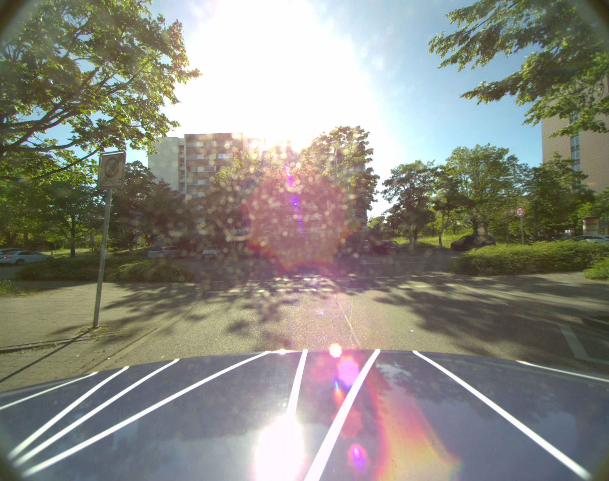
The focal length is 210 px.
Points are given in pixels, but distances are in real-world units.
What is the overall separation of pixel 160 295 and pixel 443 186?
3136 centimetres

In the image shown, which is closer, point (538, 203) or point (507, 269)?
point (507, 269)

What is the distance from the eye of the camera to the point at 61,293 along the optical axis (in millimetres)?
6560

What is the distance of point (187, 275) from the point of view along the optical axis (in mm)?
8884

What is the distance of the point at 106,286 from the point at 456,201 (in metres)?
30.5

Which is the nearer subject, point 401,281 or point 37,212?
point 401,281

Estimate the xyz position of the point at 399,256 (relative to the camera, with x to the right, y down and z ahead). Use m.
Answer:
(9.03, 1.28, 20.51)

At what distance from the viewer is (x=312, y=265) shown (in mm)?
14211

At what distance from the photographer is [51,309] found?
5103mm

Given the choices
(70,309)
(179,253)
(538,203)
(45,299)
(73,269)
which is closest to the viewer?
(70,309)

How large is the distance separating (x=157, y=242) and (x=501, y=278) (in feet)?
161

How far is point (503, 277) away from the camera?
7.78m

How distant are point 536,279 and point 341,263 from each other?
909 centimetres

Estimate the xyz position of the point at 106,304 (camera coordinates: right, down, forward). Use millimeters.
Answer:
(-5131, 1596, 5497)

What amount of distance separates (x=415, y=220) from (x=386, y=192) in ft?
25.9

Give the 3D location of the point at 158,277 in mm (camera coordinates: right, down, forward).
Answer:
(-5754, 1350, 8354)

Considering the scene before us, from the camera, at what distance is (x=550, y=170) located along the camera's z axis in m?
25.8

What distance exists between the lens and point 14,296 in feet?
19.4

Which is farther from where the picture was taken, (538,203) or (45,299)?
(538,203)

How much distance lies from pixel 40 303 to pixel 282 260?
49.7 ft

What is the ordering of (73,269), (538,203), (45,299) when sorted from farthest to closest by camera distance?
1. (538,203)
2. (73,269)
3. (45,299)

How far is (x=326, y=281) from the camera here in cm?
845

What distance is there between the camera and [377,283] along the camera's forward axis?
7.94 meters
